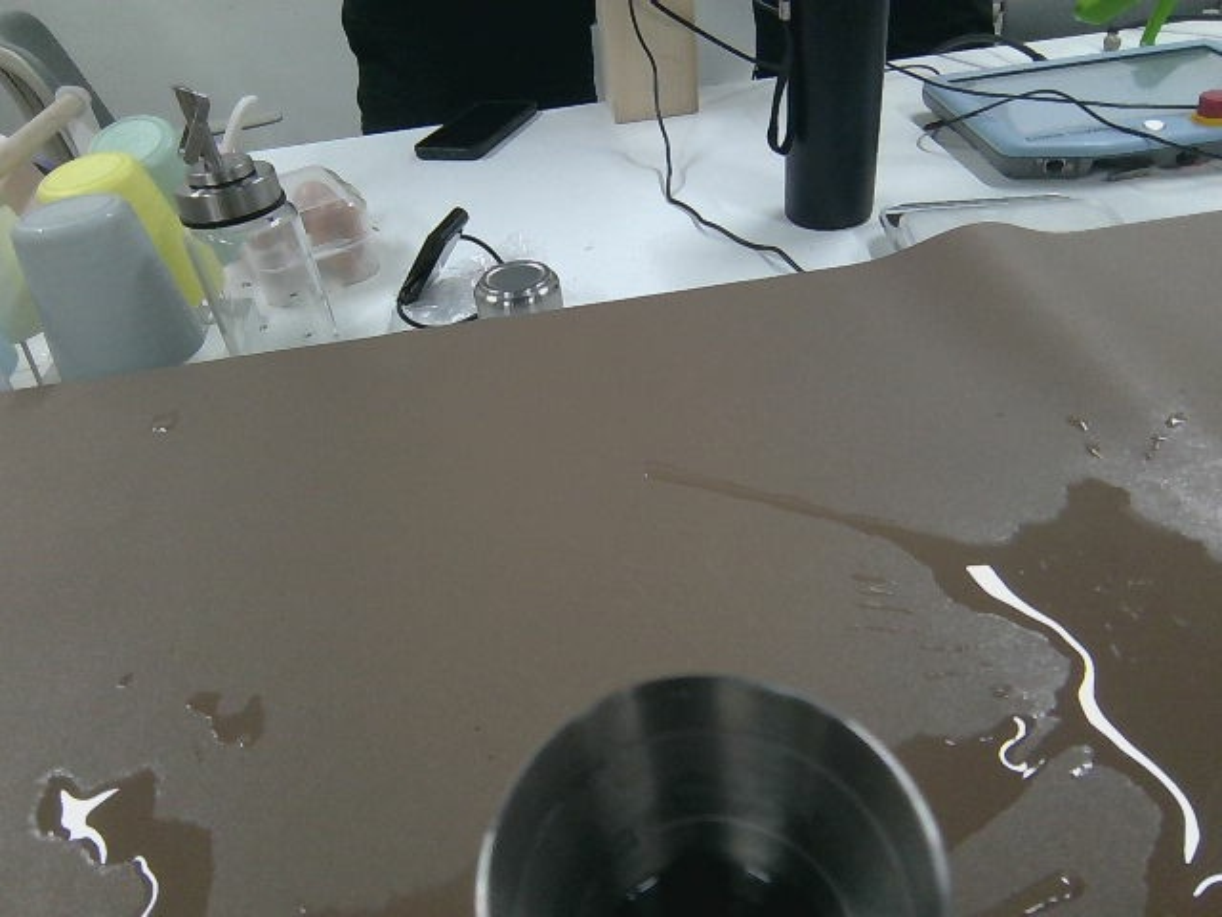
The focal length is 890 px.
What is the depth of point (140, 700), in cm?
26.4
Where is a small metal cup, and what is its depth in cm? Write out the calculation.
Pixel: (516, 287)
Endpoints: (474, 292), (557, 282)
Span in the image = √((557 - 474)² + (292 - 282)²) = 84 px
Physical span ≈ 5.4 cm
Distance from the camera = focal length × physical span / span in the image = 890 × 5.4 / 84 = 57.2 cm
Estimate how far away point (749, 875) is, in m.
0.203
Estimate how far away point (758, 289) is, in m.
0.425
